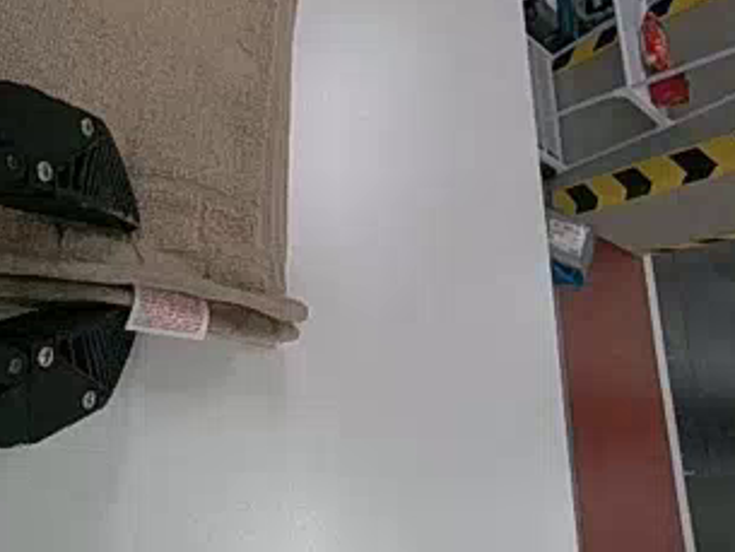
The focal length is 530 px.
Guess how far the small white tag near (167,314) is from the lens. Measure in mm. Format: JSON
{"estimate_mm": 204}

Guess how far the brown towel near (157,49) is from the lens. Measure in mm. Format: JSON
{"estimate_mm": 246}

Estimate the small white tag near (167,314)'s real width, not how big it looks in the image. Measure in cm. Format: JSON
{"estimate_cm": 1.8}

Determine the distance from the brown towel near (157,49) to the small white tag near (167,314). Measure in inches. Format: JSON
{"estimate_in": 5.1}

